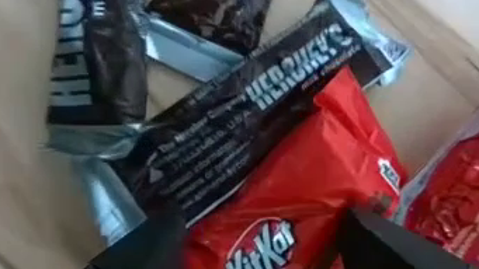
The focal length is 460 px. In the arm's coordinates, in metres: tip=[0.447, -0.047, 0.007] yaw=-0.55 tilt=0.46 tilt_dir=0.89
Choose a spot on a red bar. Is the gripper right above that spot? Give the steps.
Red bar: at (268, 259)
Going straight down, the gripper lands at: (278, 231)
Offset right in the picture ≈ -0.003 m
Offset up in the picture ≈ -0.007 m
Picture right, in the arm's axes = (cos(yaw), sin(yaw)) = (cos(-0.55), sin(-0.55)) = (0.853, -0.523)
Picture up, in the arm's axes = (-sin(yaw), cos(yaw)) = (0.523, 0.853)
Move = offset right * picture right + offset up * picture up = -0.003 * (0.853, -0.523) + (-0.007) * (0.523, 0.853) = (-0.006, -0.004) m
New position = tip + move = (0.447, -0.047) + (-0.006, -0.004) = (0.441, -0.051) m
Length of the move = sqrt((-0.006)^2 + (-0.004)^2) = 0.007 m
Lined up (within 0.02 m)? 0.007 < 0.02, so yes
